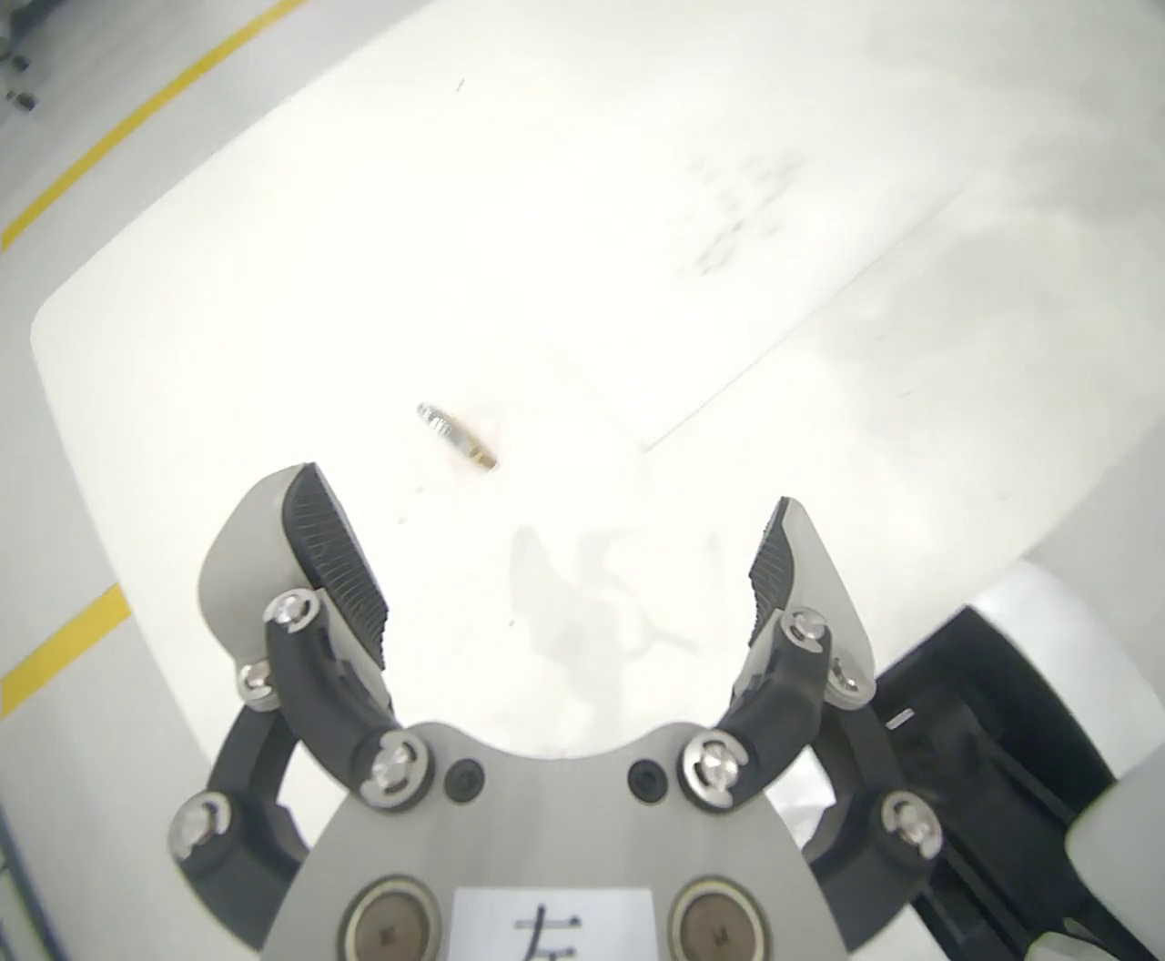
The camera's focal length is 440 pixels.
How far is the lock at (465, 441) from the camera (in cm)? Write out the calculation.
Real size ≈ 5.8 cm
Edges: (420, 404), (495, 466)
Size in the image = √((495 − 420)² + (466 − 404)²) = 97 px
Distance = focal length × real size / size in the image = 440 × 5.8 / 97 = 26.3 cm
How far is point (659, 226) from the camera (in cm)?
28.8
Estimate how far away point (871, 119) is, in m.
0.283
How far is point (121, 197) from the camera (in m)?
1.270
